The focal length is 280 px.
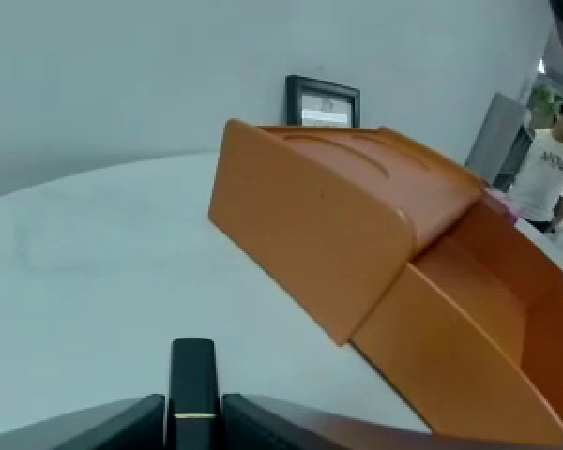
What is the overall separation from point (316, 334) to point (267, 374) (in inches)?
1.65

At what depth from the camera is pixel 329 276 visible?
0.161 m

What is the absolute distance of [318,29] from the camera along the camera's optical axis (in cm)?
36.8

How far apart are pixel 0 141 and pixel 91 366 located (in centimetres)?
24.0

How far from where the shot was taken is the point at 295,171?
16.6 cm

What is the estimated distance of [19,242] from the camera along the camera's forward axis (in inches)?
5.57

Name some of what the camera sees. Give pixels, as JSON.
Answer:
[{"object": "box", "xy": [464, 327]}, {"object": "black lipstick tube", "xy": [192, 368]}]

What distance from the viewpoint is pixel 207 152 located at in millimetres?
355

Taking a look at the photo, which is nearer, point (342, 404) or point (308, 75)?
point (342, 404)

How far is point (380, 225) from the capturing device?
0.138 metres

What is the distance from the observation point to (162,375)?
11.1cm

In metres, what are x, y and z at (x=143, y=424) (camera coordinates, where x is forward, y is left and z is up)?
(0.073, 0.042, -0.068)

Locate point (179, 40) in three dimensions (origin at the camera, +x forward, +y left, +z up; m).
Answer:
(0.259, 0.092, 0.195)

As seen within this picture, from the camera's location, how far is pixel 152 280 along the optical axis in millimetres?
158

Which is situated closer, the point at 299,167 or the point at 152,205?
the point at 299,167

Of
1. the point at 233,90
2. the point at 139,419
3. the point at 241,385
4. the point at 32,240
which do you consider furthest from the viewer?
the point at 233,90

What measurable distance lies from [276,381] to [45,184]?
263 millimetres

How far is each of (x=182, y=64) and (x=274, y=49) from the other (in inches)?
4.94
